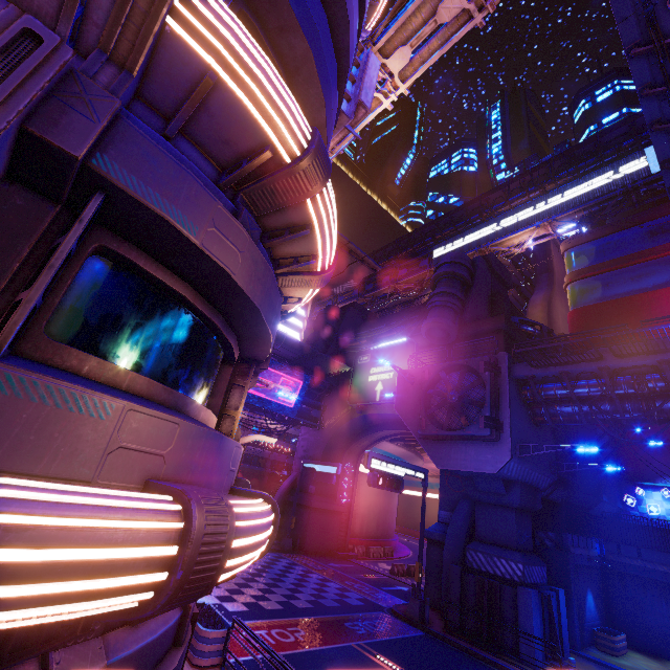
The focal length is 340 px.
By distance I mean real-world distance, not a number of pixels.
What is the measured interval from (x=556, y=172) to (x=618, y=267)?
16077mm

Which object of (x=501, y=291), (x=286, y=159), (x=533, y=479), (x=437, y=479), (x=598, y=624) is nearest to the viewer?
(x=286, y=159)

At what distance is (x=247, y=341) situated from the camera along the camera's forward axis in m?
5.52

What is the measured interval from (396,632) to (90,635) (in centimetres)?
1737

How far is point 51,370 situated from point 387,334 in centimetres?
3188

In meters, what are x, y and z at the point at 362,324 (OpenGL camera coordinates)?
(3.45, 1.37, -41.62)

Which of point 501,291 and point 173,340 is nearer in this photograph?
point 173,340

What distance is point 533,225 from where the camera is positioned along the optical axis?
42375mm

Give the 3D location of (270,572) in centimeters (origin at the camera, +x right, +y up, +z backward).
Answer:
(-407, -1497, -2116)

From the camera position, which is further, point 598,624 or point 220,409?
point 598,624

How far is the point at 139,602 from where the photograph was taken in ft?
7.95

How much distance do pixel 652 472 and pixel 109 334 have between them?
37783 mm

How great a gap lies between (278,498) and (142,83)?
114ft

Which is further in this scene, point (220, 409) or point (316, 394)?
point (316, 394)

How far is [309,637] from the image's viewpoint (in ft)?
42.9

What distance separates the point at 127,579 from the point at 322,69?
7.91 meters

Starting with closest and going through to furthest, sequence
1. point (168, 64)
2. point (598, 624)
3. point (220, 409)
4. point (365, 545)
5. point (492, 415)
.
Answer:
point (168, 64), point (220, 409), point (492, 415), point (598, 624), point (365, 545)

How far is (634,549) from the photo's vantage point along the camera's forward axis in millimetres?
20891

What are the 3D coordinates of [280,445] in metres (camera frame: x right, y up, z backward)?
(-9.12, -18.32, -55.56)

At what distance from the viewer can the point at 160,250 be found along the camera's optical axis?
140 inches

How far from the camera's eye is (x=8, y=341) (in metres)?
2.37

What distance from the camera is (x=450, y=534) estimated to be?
776 inches

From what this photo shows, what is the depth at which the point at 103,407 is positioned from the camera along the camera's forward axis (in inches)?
105
